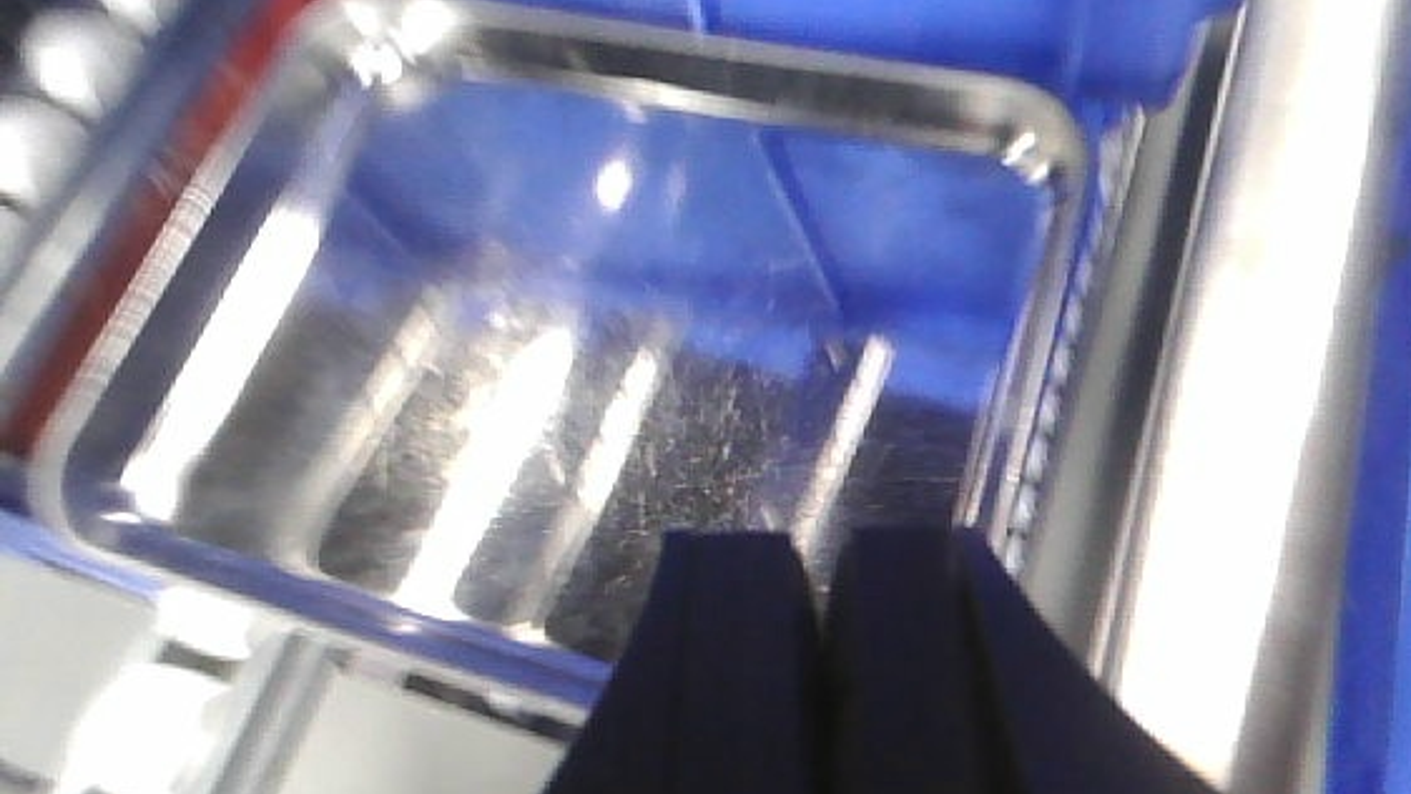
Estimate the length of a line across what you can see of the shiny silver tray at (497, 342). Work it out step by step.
Physical span ≈ 24.5 cm
Endpoints: (135, 288), (1034, 424)
Span in pixels = √((1034 - 135)² + (424 - 288)²) = 909 px
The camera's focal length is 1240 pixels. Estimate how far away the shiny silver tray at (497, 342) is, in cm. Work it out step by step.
Depth = focal length × physical span / span in pixels = 1240 × 24.5 / 909 = 33.4 cm
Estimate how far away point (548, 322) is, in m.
0.35
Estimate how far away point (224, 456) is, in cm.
33.0
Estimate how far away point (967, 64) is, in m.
0.33
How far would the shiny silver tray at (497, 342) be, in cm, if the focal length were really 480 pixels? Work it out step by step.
Depth = focal length × physical span / span in pixels = 480 × 24.5 / 909 = 12.9 cm
